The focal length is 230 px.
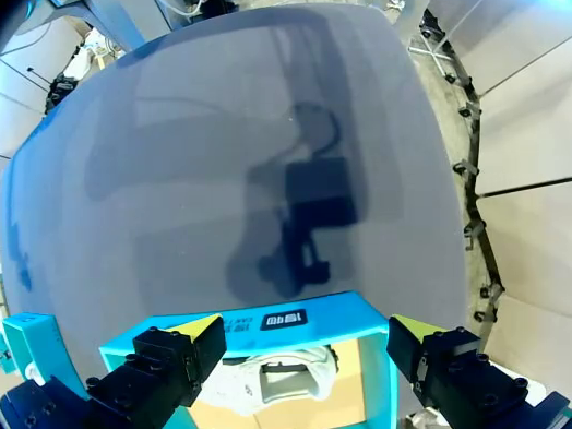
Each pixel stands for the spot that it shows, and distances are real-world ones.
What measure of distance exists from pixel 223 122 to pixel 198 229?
18.2 centimetres

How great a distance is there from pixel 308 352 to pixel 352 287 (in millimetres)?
129

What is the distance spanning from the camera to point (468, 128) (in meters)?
1.138

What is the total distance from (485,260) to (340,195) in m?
1.434

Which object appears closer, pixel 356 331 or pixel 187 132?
pixel 356 331

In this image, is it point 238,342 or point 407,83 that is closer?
point 238,342

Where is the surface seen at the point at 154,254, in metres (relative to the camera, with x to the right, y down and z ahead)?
(-0.226, 0.064, 0.345)

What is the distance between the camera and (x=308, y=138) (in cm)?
35.5

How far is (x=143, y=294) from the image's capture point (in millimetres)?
339

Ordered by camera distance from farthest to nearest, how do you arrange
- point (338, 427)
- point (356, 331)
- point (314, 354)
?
point (338, 427)
point (314, 354)
point (356, 331)

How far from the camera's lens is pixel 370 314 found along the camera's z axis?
227 mm

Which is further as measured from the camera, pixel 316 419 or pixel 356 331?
pixel 316 419

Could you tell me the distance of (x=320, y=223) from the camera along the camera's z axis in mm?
343

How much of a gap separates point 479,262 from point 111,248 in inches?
68.52

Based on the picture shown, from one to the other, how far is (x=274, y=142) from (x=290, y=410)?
1.552 feet

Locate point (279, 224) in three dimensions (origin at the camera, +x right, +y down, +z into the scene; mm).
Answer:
(-9, 15, 344)

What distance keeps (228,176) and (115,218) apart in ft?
0.804

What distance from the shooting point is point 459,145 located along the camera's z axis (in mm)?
1127

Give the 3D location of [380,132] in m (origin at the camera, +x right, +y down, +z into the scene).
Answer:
(0.158, -0.143, 0.354)

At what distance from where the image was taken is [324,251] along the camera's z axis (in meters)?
0.339

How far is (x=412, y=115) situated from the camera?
0.357 metres

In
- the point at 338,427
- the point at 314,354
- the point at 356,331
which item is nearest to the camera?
the point at 356,331

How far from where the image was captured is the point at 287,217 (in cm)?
34.5
